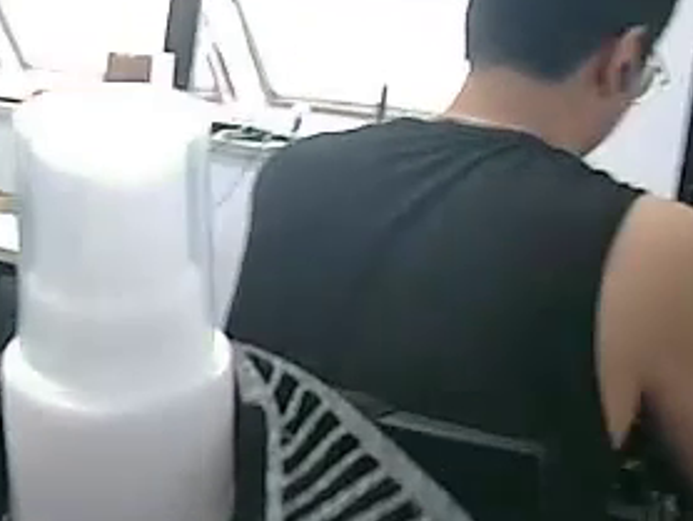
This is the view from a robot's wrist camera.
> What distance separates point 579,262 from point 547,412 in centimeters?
10.5
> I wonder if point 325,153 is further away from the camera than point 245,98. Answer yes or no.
No
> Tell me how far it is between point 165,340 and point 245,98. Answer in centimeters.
242.8
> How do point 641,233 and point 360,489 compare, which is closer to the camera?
point 360,489
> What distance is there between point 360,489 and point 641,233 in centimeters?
73.3
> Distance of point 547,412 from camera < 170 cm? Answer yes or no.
Yes
